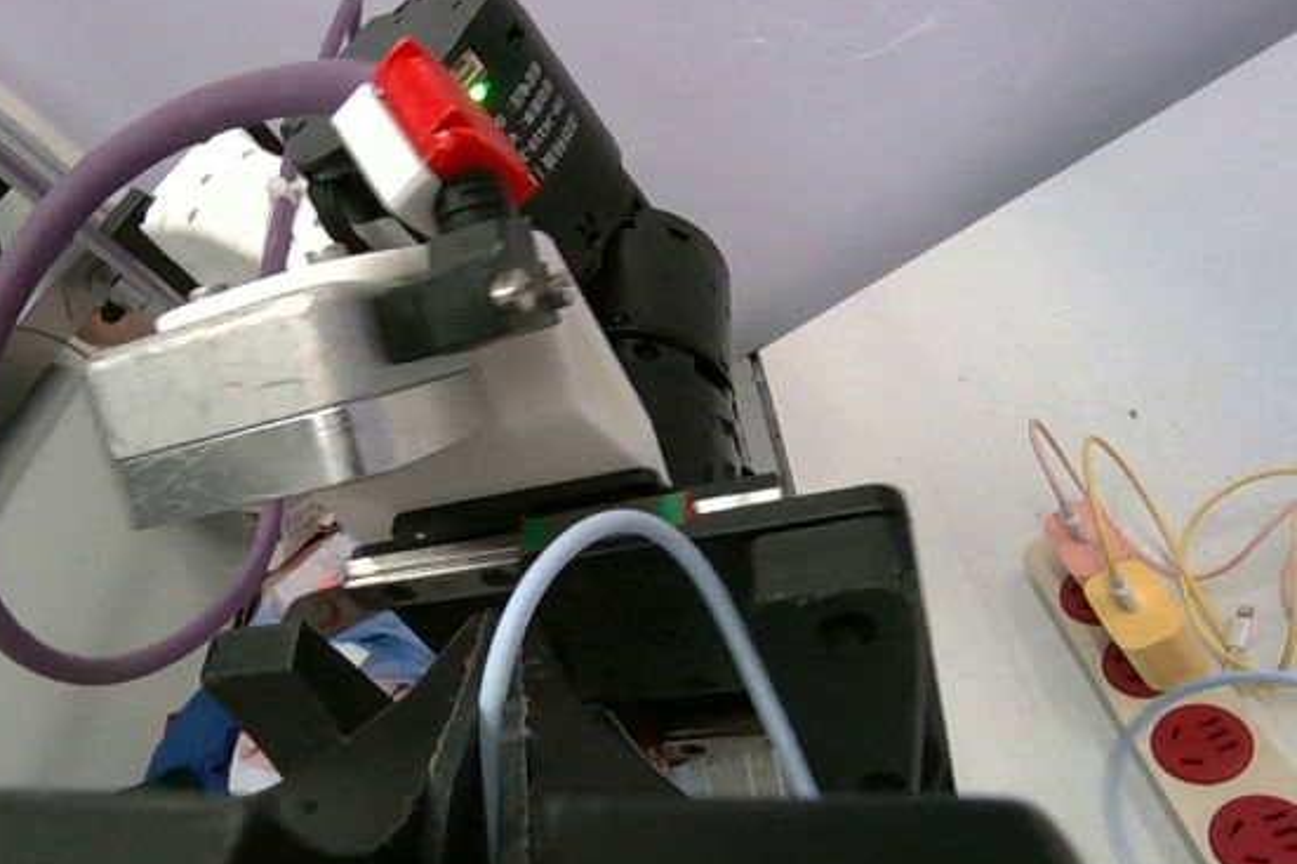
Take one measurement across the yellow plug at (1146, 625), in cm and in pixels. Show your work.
Real span ≈ 3.0 cm
Opposite edges: (1116, 643), (1181, 606)
Span in pixels = √((1181 − 1116)² + (643 − 606)²) = 75 px
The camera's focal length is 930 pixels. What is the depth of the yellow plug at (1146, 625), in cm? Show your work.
Depth = focal length × real span ÷ span in pixels = 930 × 3.0 ÷ 75 = 37.2 cm
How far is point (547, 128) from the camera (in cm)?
18.6
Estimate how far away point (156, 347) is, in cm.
11.5
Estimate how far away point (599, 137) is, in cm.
19.6
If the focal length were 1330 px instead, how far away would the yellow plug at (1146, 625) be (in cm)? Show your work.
Depth = focal length × real span ÷ span in pixels = 1330 × 3.0 ÷ 75 = 53.2 cm
